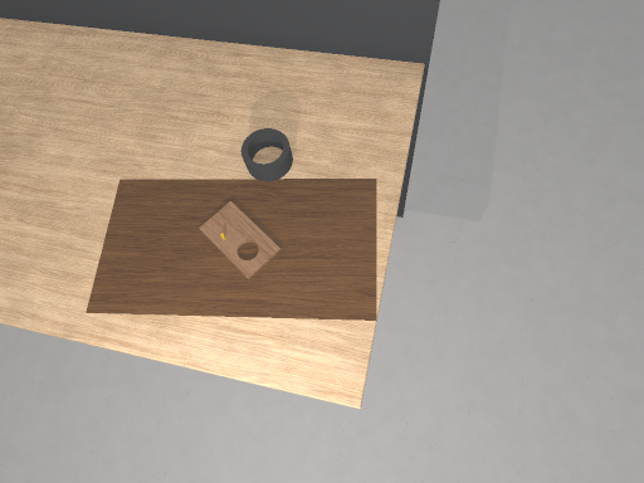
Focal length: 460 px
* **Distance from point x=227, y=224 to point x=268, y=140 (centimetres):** 21.0 cm
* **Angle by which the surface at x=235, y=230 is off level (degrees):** 0°
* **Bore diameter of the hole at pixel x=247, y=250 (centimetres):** 4.4 cm
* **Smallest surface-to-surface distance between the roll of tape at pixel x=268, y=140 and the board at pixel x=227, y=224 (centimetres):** 7.4 cm
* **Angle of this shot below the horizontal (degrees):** 66°
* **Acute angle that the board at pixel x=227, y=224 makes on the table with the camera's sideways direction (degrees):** 46°
